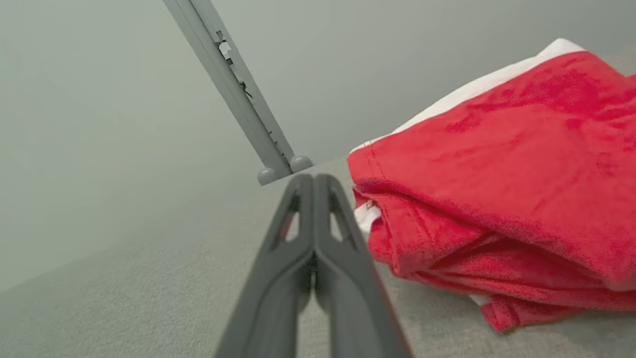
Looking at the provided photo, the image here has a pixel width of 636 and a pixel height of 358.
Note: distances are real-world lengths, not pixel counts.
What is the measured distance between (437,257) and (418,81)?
55.9 cm

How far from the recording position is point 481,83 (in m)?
0.273

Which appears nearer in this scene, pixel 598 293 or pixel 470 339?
pixel 598 293

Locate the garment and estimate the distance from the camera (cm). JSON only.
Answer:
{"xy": [571, 178], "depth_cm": 18.6}

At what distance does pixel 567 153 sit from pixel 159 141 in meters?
0.721

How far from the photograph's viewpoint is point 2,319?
49.3 cm

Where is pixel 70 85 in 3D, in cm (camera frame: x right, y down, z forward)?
(-43.5, -16.5, 73.2)

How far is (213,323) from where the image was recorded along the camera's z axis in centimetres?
30.7

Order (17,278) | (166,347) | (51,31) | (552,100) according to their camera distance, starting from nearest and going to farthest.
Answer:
(552,100) < (166,347) < (51,31) < (17,278)

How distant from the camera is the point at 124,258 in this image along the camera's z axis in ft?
1.583

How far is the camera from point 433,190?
0.671ft

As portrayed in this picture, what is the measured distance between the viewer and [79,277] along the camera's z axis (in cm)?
49.3

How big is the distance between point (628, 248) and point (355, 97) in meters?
0.595

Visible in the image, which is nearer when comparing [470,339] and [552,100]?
[470,339]

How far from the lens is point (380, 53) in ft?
2.224

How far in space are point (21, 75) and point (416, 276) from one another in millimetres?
801

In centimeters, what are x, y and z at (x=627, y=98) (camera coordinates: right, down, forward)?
(16.6, -4.3, 22.0)

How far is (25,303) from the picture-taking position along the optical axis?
0.500 m
